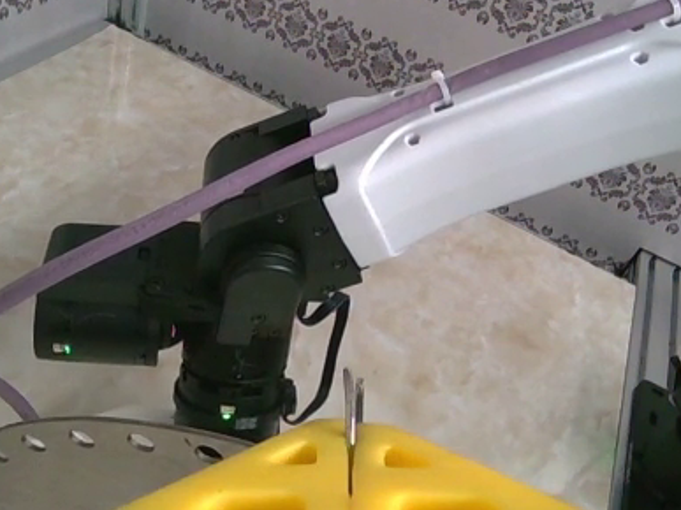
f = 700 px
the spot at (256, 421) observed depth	365 mm
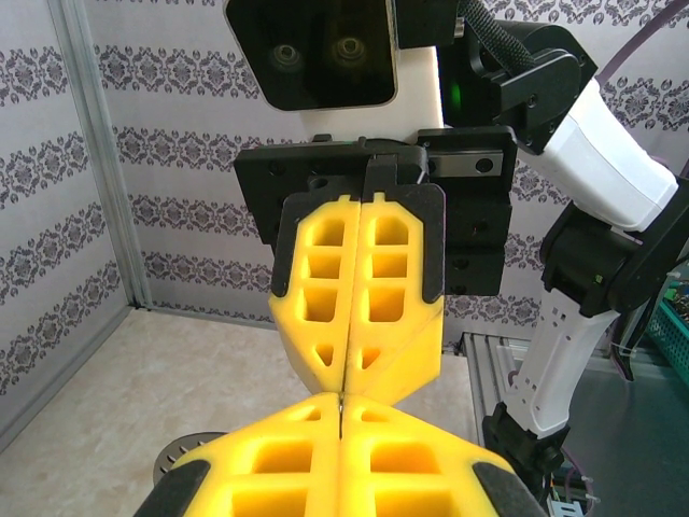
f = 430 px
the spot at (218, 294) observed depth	949 mm
